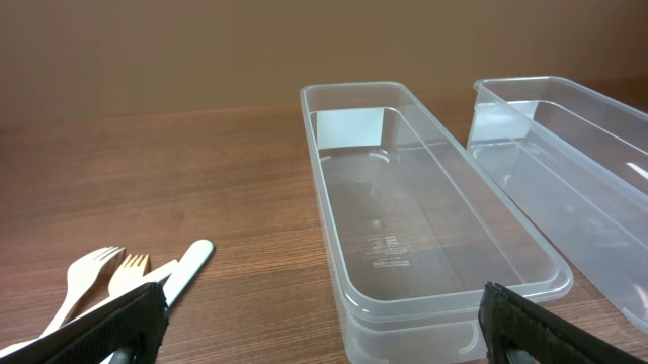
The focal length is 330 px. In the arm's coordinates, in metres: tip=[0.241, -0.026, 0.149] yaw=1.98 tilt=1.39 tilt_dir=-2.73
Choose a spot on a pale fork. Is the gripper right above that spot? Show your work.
Pale fork: pixel (84, 271)
Where the gripper would land: below the image
Offset right in the image ~ -0.210 m
Offset up in the image ~ 0.127 m
Image right, in the arm's axes = (cos(yaw), sin(yaw)) = (cos(1.98), sin(1.98)) = (-0.398, 0.917)
Image up, in the arm's axes = (-sin(yaw), cos(yaw)) = (-0.917, -0.398)
Move = offset right * image right + offset up * image up = -0.210 * (-0.398, 0.917) + 0.127 * (-0.917, -0.398) = (-0.033, -0.243) m
New position = tip + move = (0.241, -0.026) + (-0.033, -0.243) = (0.208, -0.269) m
Distance to move = sqrt((-0.033)**2 + (-0.243)**2) = 0.245 m
Lined up (within 0.02 m)? 0.245 >= 0.02, so no
